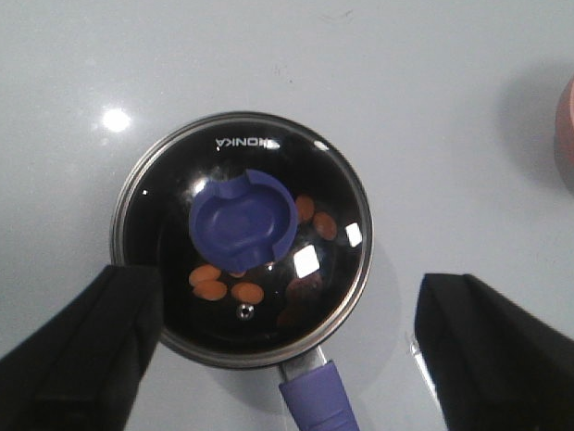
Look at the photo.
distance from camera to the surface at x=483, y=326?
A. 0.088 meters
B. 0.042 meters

A.

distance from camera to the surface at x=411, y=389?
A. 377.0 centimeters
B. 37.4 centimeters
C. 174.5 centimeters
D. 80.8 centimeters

B.

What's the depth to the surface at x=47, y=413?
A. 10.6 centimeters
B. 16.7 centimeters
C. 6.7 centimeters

C.

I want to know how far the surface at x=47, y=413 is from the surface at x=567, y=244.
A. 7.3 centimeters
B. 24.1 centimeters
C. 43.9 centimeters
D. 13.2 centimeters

C.

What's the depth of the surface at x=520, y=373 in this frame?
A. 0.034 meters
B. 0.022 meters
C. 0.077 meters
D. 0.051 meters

C.

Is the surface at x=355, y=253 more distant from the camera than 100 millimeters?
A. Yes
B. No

A.

